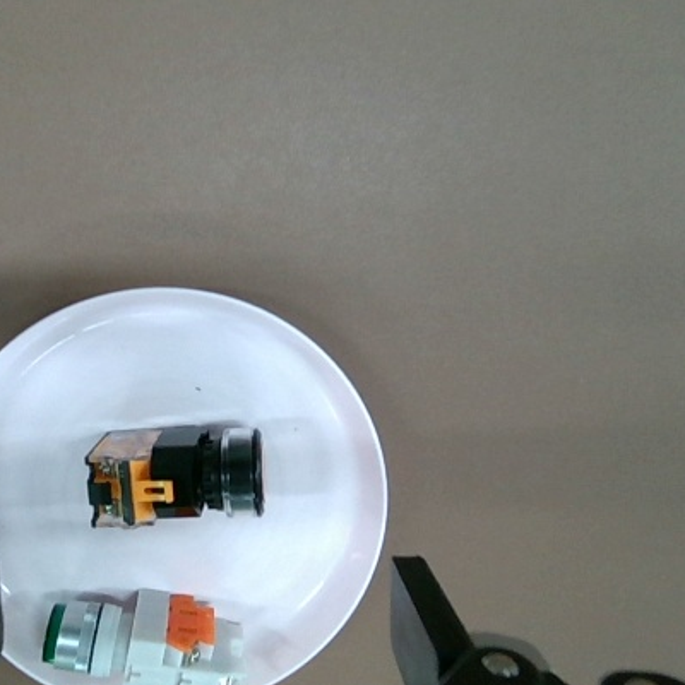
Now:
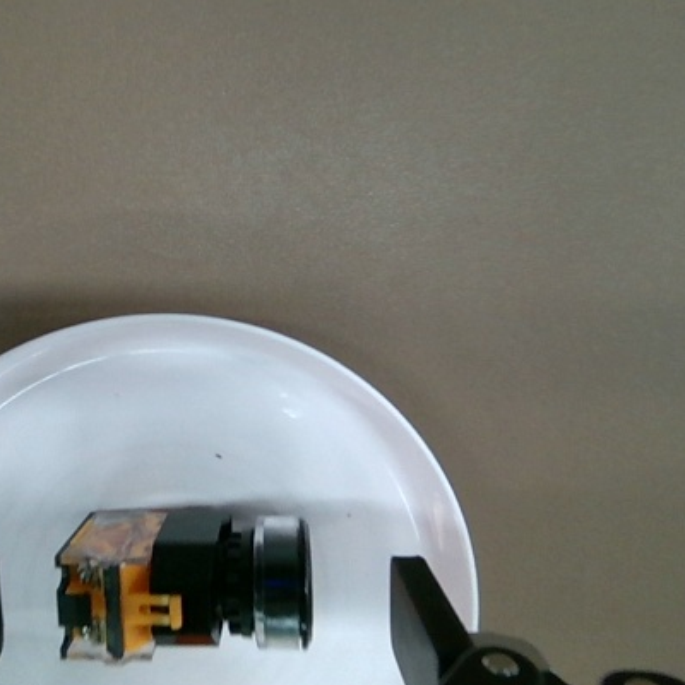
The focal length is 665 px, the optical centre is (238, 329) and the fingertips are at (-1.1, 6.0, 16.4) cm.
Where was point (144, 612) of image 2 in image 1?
[147, 492]
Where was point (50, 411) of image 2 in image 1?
[75, 360]
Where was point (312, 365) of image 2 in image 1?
[264, 322]
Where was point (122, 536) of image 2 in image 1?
[130, 445]
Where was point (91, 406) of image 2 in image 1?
[104, 355]
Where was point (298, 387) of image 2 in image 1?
[255, 338]
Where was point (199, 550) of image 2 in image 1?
[183, 451]
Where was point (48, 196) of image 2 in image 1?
[66, 203]
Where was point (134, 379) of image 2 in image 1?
[135, 334]
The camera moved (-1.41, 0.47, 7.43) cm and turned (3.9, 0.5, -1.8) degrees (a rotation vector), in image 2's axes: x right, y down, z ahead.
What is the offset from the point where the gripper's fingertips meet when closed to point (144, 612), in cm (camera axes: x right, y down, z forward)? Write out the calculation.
Match in image 1: (147, 492)
Lens distortion: small
With the camera's turn undone = (147, 492) rotated by (-3.9, -0.5, 1.8) degrees = (133, 538)
Parallax in y = 538 - 612 = -74 px
Pixels from centre = 538 - 329 = 209 px
Depth = (focal length * move down - pixels from centre * move ahead) / parallax = (665 * 0.47 - 209 * 7.43) / (-74) = (312.55 - 1552.87) / (-74) = -1240.32 / (-74) = 16.8 cm
Right of the camera = (x - centre x) * depth / focal length = (144 - 238) * 16.8 / 665 = -2.4 cm
Down from the camera = (y - centre y) * depth / focal length = (612 - 329) * 16.8 / 665 = 7.1 cm
From the fingertips = (right, down, depth) - fingertips = (-2.4, 7.1, 16.8) - (-1.1, 6.0, 16.4) = (-1.3, 1.1, 0.4) cm
If I closed now, would that point be between the fingertips? maybe
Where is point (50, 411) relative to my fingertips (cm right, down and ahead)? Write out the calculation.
Match in image 1: (75, 360)
Lens distortion: small, but the point shifts too little to triangulate reliably
Estimated depth: about 19.2 cm
Right of the camera = (x - centre x) * depth / focal length = (50 - 238) * 19.2 / 665 = -5.4 cm
Down from the camera = (y - centre y) * depth / focal length = (411 - 329) * 19.2 / 665 = 2.4 cm
From the fingertips = (right, down, depth) - fingertips = (-5.4, 2.4, 19.2) - (-1.1, 6.0, 16.4) = (-4.3, -3.6, 2.8) cm
If I closed now, would that point be between the fingertips? no
